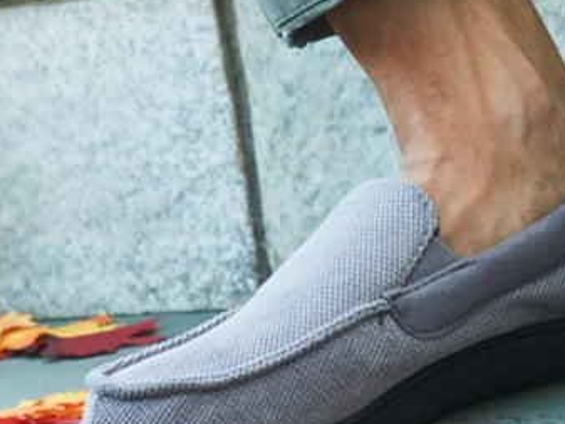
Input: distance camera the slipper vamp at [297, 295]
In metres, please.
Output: 1.645 metres
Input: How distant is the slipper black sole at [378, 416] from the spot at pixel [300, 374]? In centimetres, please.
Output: 4.7 centimetres
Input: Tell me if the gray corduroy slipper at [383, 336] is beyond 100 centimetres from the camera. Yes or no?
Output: yes
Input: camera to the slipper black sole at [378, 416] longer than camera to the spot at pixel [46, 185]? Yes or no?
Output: no
